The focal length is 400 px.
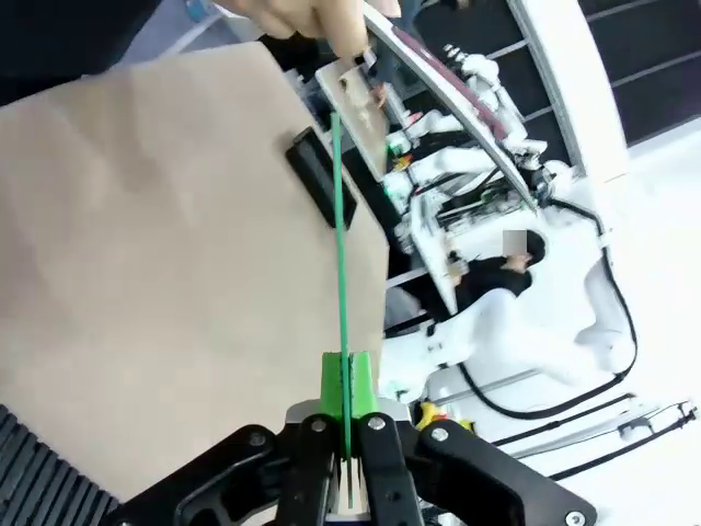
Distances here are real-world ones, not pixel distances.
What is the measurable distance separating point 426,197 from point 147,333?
2.63 m

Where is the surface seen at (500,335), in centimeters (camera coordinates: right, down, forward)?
(33.9, 15.0, 84.6)

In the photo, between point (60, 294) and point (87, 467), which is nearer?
point (87, 467)

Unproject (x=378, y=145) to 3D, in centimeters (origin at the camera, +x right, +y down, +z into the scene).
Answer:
(16.0, -69.8, 216.2)

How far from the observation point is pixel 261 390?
386 millimetres

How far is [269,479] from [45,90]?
362 mm

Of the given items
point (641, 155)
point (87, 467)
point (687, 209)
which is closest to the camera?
point (87, 467)

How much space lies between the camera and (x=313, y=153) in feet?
2.45

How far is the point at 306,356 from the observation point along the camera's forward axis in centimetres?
48.7

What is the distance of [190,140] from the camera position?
43.0cm

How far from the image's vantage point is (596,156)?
4.14 m

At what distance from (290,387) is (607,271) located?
2.819 ft

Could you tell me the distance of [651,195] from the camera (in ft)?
11.38

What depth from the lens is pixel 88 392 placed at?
0.22m

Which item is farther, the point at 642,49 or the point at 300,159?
the point at 642,49

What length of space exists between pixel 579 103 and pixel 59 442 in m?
5.10

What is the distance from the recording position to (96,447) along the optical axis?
0.21m

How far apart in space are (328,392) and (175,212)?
31.3 cm

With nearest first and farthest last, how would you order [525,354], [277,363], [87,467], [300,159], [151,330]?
[87,467] < [151,330] < [277,363] < [300,159] < [525,354]

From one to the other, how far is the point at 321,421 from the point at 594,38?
4917 millimetres

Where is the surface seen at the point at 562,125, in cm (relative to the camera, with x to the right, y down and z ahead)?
(269.1, -181.9, 431.1)

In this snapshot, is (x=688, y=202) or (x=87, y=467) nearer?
(x=87, y=467)

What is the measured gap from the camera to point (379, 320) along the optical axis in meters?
0.76
